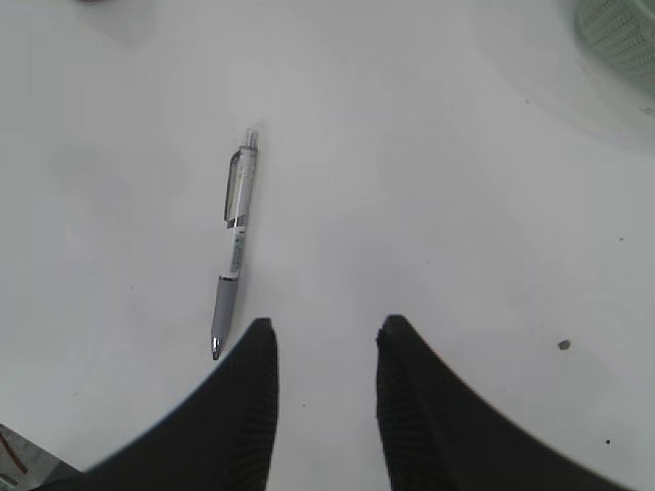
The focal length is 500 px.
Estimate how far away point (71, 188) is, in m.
0.340
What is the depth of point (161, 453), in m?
0.067
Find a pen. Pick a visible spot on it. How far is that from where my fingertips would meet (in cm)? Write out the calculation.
Where the fingertips would meet: pixel (324, 331), depth ≈ 12.1 cm
Pen: pixel (244, 161), depth ≈ 31.2 cm
Ahead = object depth - fingertip depth = 31.2 - 12.1 = 19.1 cm
Right of the fingertips ≈ -5.2 cm
Down from the fingertips ≈ -6.6 cm
Total distance = √(ahead² + right² + down²) = √(19.1² + (-5.2)² + (-6.6)²) = 20.9 cm
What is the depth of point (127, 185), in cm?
33.4
